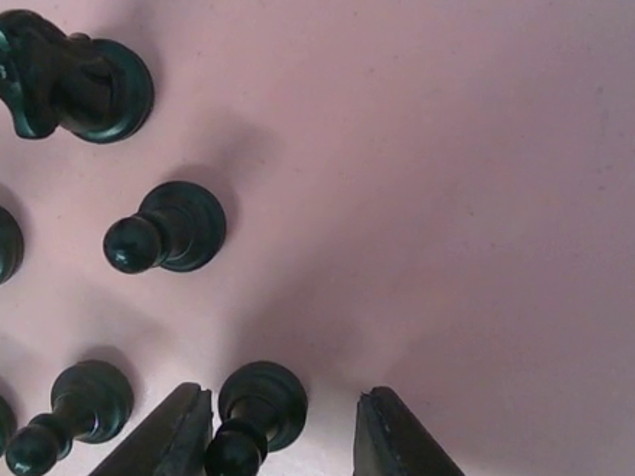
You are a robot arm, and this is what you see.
Query: Report the depth value at the small black pawn located at (261, 398).
1. 9.6 cm 2. 5.6 cm 3. 16.5 cm
Result: 1
Query: Not the length, the width: how wide is the small black pawn located at (261, 398)?
1. 2.5 cm 2. 4.7 cm 3. 1.3 cm 4. 8.8 cm
Result: 3
